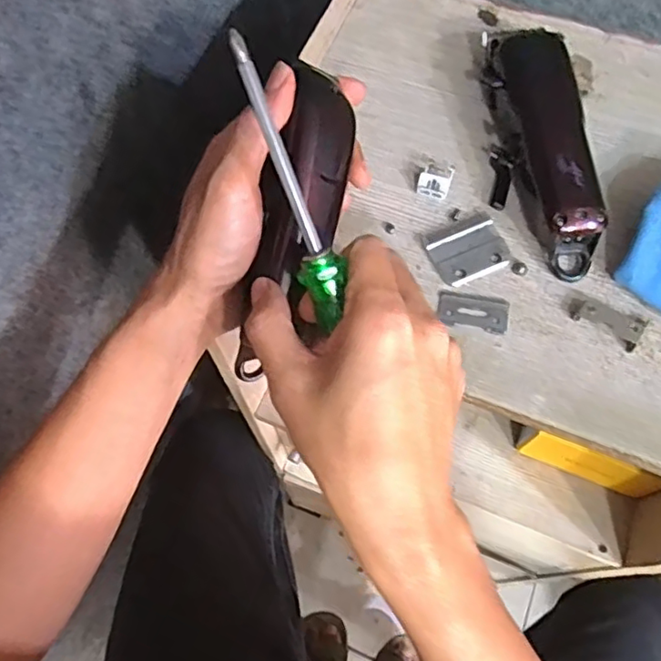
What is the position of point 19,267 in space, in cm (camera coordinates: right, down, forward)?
(-22.3, -4.5, 44.1)

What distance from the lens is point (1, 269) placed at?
0.425m

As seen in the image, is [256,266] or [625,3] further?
[625,3]

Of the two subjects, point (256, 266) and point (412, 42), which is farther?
point (412, 42)

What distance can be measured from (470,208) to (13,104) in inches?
11.62

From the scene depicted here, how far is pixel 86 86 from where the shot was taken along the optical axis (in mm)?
444

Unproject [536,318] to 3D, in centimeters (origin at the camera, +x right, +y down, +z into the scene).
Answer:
(12.1, -0.7, 36.0)

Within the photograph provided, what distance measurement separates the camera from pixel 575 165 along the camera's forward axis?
35.4cm

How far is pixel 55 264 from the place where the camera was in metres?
0.479

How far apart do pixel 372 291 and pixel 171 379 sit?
138 mm

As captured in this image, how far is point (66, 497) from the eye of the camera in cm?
33.8

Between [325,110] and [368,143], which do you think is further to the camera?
[368,143]

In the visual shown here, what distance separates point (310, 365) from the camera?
0.923 feet

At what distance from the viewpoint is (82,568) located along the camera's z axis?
1.181ft

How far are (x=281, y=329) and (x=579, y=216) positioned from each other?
18.5 centimetres

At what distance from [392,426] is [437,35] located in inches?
12.59

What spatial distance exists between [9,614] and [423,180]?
0.349 m

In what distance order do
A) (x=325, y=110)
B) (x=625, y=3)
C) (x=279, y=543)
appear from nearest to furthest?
(x=325, y=110) → (x=625, y=3) → (x=279, y=543)

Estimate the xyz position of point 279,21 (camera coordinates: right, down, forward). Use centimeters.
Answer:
(-4.8, -29.6, 58.8)

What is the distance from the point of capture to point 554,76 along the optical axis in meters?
0.364

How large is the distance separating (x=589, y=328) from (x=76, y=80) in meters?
0.380

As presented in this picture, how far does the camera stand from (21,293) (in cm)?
45.1

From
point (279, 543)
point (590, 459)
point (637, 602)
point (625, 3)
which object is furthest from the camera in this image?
point (279, 543)
